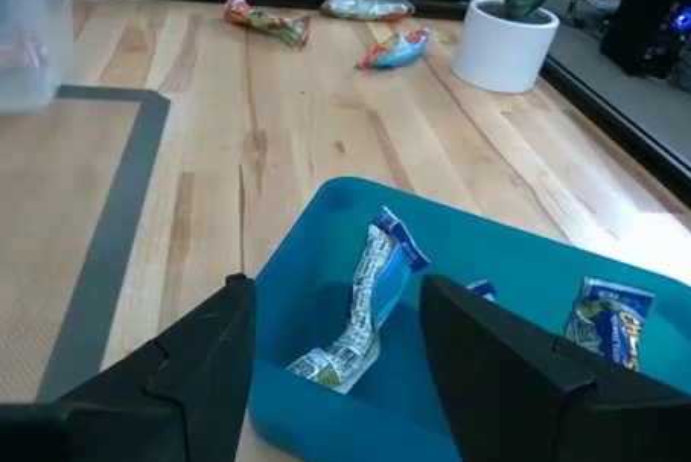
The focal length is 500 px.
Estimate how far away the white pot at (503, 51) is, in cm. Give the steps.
Actual size ~ 9.1 cm
Edges: (462, 35), (546, 57)
Size in the image = sqrt((546 - 462)**2 + (57 - 35)**2) = 87 px
Distance = focal length * actual size / size in the image = 500 * 9.1 / 87 = 52.3 cm
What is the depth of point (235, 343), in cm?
8.4
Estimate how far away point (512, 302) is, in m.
0.255
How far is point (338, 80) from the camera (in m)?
0.523
